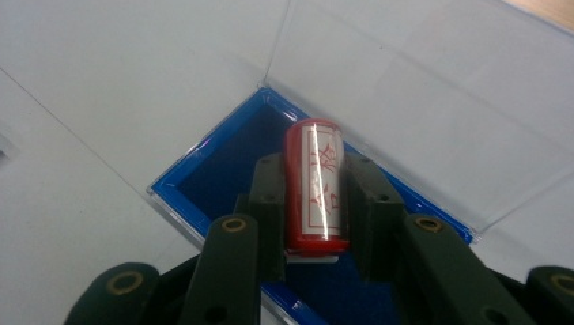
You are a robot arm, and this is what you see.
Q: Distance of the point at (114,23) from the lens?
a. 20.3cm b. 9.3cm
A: a.
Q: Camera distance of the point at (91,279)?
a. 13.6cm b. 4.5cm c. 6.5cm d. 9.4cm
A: a.
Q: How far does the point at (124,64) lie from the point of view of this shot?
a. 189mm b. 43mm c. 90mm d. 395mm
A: a.
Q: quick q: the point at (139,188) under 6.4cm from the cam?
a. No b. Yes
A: a.
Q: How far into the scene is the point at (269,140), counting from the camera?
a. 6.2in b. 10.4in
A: a.
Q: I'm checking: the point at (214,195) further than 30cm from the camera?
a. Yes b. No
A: b.
